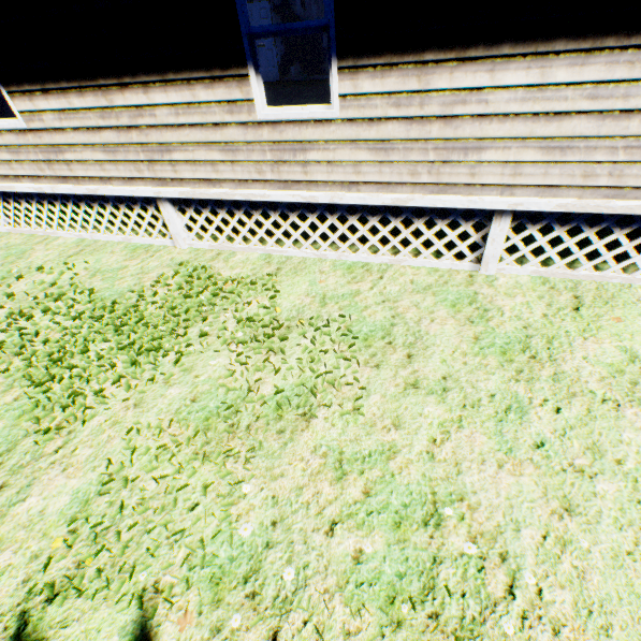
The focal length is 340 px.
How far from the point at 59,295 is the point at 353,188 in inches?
185

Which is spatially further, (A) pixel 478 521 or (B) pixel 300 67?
(B) pixel 300 67

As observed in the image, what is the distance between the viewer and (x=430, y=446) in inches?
119

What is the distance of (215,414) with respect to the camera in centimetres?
347

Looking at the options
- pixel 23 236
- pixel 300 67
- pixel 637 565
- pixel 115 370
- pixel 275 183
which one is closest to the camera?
pixel 637 565

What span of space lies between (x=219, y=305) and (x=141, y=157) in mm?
2575

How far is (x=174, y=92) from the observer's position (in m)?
4.38

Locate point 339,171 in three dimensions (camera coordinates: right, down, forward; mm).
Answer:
(244, -1900, 4422)

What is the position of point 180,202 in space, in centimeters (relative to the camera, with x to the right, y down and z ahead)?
(-226, -190, 558)

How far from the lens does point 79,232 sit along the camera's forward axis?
681 cm

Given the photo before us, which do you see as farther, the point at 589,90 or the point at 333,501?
the point at 589,90

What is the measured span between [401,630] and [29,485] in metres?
3.32

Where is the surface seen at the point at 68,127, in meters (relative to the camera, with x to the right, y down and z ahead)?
(-3.76, -2.87, 5.17)

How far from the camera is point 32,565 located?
2605 millimetres

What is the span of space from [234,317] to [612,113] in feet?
14.9

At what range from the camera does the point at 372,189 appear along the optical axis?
445 centimetres

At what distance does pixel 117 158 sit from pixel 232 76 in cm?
243

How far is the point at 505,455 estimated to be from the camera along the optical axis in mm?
2888

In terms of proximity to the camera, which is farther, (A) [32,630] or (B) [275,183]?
(B) [275,183]

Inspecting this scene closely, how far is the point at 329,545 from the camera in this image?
2.52 m

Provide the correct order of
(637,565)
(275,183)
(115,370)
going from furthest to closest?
(275,183) > (115,370) > (637,565)

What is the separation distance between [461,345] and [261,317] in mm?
2477

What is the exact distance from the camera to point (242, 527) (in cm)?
262
